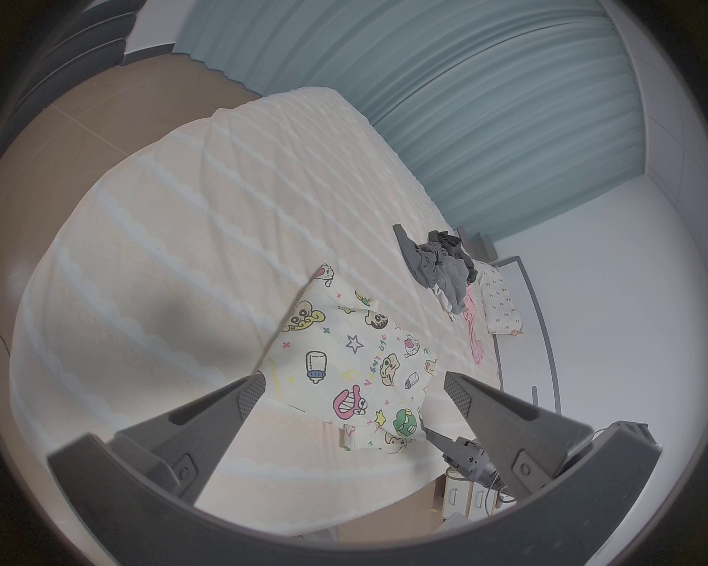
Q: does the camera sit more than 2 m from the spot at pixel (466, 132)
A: no
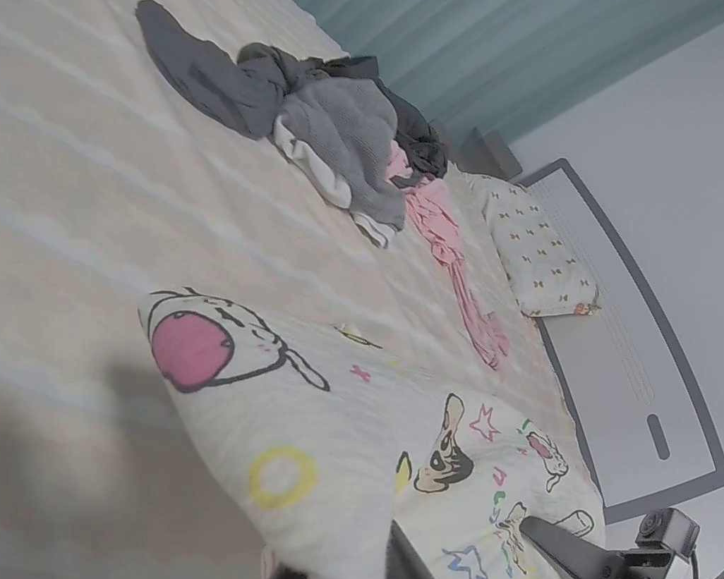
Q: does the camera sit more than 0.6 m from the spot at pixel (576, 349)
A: yes
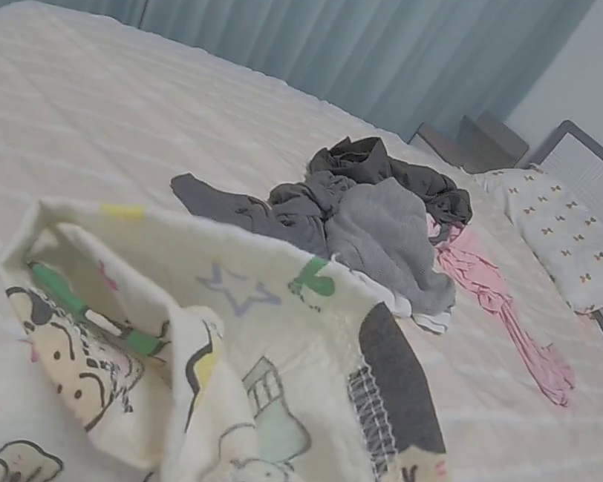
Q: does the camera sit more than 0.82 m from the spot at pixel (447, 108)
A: yes
